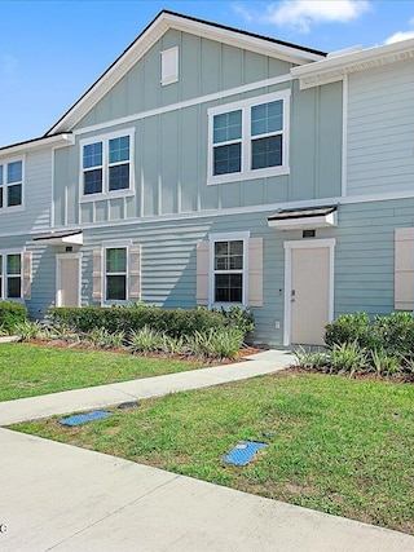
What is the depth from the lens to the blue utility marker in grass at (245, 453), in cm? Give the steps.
Edge pixels: (223, 460), (266, 445)
Actual size across the view ~ 40.3 cm
Size in pixels = sqrt((266 - 223)**2 + (460 - 445)**2) = 46 px
Focal length ~ 480 px
Distance from the camera = focal length * actual size / size in pixels = 480 * 40.3 / 46 = 420.5 cm
